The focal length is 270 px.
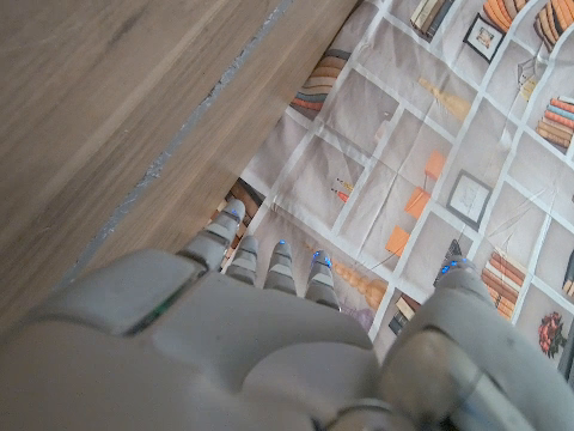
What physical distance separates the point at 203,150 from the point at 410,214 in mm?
438

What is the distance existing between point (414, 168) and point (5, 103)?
23.85 inches

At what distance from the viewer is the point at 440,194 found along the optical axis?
22.56 inches

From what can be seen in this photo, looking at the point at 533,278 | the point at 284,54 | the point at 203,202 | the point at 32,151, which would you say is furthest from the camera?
the point at 533,278

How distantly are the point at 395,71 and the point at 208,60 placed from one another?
51.0cm

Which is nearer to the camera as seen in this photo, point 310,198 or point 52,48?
point 52,48

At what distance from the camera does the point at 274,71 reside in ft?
1.386

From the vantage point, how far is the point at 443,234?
0.561 meters

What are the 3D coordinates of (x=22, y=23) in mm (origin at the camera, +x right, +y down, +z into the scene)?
(-117, -79, 140)

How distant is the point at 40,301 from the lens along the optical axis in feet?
0.817

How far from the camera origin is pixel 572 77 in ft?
2.133

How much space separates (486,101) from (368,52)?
31.7 cm

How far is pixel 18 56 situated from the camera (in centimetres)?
14.5

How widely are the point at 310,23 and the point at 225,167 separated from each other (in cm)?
25.9

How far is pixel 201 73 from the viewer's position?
27.0 cm

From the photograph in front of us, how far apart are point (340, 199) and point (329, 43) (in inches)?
13.16

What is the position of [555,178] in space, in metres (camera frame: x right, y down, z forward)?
(0.680, -0.086, 0.599)

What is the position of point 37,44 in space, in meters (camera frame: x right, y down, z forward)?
(-0.118, -0.075, 0.149)

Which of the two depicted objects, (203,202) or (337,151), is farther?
(337,151)

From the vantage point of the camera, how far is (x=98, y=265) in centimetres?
29.4

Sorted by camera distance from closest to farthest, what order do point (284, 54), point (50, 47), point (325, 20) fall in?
point (50, 47) < point (284, 54) < point (325, 20)

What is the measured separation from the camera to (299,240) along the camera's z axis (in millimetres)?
546

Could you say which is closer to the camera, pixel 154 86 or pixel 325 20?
pixel 154 86
